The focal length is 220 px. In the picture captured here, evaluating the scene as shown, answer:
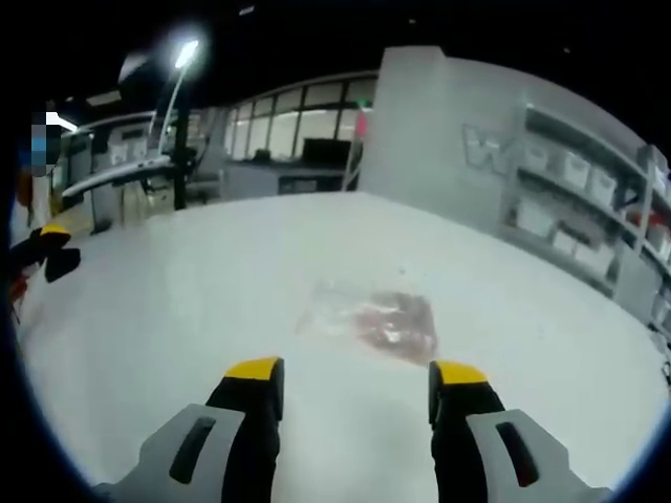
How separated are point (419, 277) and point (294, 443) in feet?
0.92

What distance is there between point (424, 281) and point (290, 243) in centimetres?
21.9

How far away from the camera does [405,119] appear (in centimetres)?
204.5

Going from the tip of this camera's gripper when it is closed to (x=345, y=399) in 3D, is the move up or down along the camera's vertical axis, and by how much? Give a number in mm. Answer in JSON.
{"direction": "down", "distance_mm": 41}

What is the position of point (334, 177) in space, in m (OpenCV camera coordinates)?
(-0.173, -1.000, 2.559)

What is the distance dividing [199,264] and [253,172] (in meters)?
2.15

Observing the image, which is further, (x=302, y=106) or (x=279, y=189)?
(x=302, y=106)

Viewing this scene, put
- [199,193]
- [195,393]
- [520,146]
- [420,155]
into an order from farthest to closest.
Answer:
[199,193] > [420,155] > [520,146] > [195,393]

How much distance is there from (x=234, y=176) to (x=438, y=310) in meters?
2.69

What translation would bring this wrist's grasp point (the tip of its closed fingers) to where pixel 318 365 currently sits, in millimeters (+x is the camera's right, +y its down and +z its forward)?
(-35, 25, 29)

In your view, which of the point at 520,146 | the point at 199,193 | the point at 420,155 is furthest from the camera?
the point at 199,193

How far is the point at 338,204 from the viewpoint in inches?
27.68

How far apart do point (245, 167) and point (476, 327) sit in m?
2.50

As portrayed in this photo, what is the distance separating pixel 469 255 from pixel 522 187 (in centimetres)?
172.5

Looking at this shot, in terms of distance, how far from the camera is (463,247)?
0.52m

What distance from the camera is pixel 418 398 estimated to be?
0.451ft

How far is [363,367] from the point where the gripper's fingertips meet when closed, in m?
0.04

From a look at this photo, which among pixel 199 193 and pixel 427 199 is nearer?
pixel 427 199

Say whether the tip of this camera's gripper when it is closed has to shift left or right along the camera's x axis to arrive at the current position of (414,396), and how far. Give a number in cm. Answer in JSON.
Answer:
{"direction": "right", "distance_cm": 3.8}

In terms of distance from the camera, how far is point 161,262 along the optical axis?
230 millimetres

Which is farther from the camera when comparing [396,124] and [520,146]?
[396,124]

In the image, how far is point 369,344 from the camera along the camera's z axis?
0.611 feet

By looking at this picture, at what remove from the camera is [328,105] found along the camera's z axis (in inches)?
123.00

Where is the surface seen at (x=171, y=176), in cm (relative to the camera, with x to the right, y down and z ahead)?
(-48.6, -23.0, 43.2)

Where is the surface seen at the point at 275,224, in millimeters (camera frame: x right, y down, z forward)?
(-151, -73, 434)

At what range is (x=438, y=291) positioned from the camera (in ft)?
0.96

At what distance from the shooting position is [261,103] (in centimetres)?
387.6
